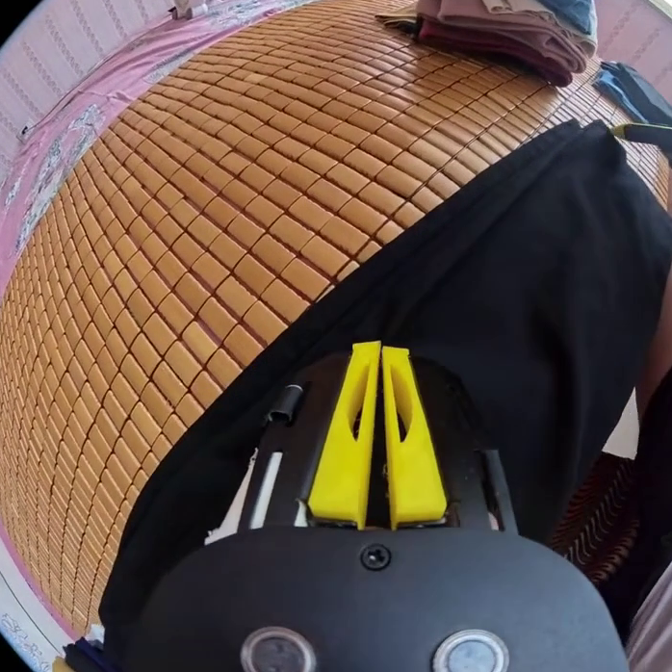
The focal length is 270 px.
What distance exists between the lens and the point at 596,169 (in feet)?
0.61

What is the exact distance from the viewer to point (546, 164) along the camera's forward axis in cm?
19.7

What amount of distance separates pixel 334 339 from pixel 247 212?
0.15 metres

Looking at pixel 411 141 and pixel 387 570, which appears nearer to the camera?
pixel 387 570

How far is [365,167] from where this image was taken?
22.6 cm

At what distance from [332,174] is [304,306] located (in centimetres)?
13.0

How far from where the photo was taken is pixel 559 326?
16.2cm

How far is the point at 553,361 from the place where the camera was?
6.30 inches

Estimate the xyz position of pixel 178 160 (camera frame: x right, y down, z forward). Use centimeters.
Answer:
(-19.8, -20.6, 26.1)

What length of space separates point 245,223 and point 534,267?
256 millimetres

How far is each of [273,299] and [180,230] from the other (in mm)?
138

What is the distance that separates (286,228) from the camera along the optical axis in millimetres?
228

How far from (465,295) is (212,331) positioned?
204 millimetres

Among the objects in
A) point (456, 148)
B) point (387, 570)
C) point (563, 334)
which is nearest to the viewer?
point (387, 570)

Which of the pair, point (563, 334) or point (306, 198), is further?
point (306, 198)

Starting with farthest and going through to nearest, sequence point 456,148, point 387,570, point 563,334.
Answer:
point 456,148 > point 563,334 > point 387,570

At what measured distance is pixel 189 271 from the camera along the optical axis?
23.6cm

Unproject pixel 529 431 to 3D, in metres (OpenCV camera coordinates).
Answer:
(0.137, 0.070, 0.154)

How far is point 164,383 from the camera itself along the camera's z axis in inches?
8.59

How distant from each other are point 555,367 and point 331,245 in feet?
0.67

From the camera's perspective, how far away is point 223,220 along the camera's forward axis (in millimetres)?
240

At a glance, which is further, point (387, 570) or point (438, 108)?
point (438, 108)

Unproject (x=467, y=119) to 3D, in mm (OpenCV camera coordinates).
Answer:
(134, -246, 223)
